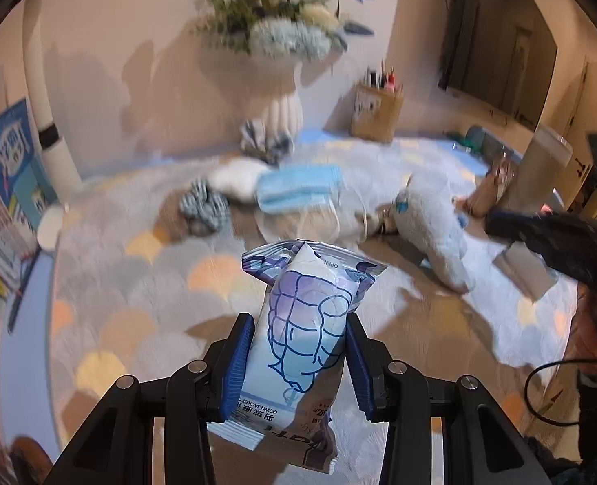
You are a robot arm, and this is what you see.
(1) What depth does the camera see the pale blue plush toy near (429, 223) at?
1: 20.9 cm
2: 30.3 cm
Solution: 1: 20.9 cm
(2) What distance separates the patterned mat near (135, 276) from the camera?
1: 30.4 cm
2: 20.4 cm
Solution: 2: 20.4 cm
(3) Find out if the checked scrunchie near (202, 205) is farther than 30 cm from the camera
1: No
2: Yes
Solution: 1: No
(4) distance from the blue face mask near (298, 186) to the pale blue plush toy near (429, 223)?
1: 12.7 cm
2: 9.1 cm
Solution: 1: 12.7 cm
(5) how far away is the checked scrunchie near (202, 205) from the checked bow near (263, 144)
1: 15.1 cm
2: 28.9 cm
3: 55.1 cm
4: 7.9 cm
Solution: 1: 15.1 cm
